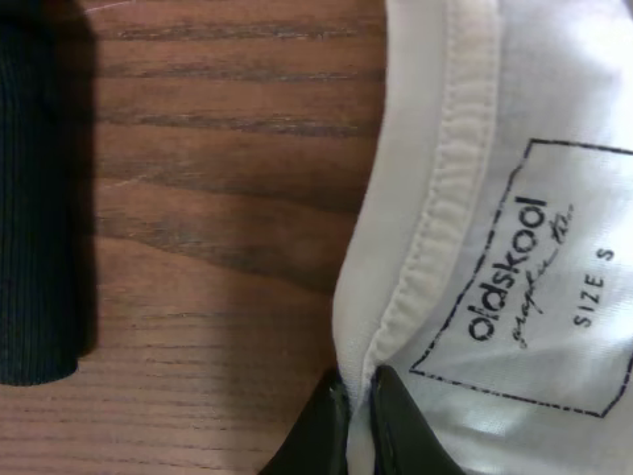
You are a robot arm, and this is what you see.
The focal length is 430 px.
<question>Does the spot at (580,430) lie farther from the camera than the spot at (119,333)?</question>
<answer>no</answer>
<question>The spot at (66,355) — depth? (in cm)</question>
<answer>10.2 cm</answer>
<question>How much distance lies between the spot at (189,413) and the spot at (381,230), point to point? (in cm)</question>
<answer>6.4 cm</answer>
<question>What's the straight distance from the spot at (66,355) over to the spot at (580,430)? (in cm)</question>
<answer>11.5 cm</answer>
